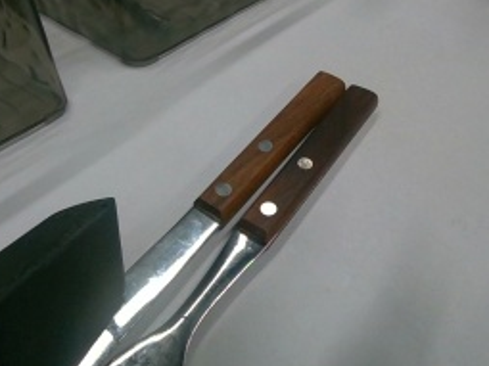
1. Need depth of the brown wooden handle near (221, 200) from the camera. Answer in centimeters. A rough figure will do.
15 centimeters
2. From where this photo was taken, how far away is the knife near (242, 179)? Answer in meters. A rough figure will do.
0.15 meters
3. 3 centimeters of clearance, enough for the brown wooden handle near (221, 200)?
Yes
